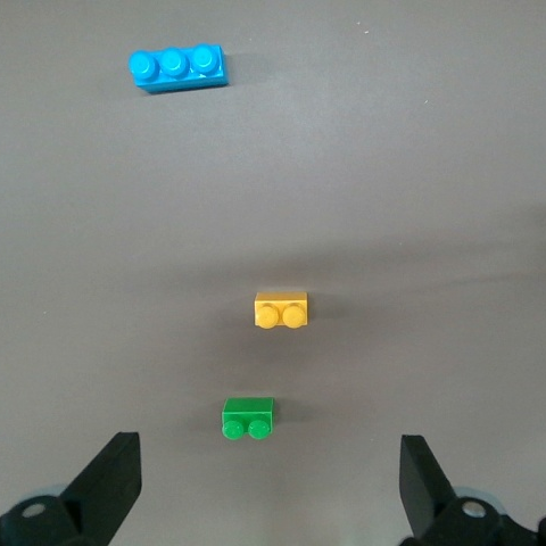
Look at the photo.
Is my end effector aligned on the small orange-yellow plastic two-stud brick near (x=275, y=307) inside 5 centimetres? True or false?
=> True
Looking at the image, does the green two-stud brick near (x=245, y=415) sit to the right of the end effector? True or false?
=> False
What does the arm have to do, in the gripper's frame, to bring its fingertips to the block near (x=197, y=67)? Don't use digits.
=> Left ten centimetres / up twenty-five centimetres / forward thirty centimetres
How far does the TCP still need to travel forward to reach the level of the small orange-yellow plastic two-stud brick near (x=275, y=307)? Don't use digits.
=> Thirty-five centimetres
